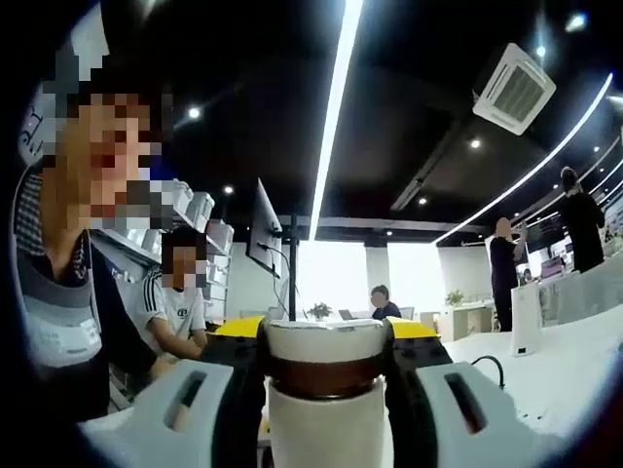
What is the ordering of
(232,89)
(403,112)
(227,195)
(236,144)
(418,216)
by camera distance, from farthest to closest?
(418,216), (227,195), (236,144), (403,112), (232,89)

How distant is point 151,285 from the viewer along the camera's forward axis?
0.607 m

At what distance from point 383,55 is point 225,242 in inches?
127.49

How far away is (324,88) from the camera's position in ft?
5.776

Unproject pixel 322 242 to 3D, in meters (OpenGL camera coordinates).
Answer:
(-0.002, -0.344, -4.774)

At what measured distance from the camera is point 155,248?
132.9 centimetres

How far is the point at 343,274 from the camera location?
446.3cm

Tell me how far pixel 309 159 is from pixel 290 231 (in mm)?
1908

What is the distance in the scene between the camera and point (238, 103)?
6.107 feet

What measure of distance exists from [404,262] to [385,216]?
1319 mm

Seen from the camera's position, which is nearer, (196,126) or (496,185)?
(196,126)

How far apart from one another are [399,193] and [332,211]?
4.445 ft

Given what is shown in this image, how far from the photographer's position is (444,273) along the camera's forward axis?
4.501 m

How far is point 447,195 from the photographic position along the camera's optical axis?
3.362 m

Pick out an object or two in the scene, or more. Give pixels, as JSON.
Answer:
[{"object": "cream cup lid", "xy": [326, 338]}]

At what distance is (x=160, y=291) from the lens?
64.2 cm

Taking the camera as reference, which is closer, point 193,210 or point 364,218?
point 193,210

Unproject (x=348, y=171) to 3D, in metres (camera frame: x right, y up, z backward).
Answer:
(0.379, 0.846, -3.005)
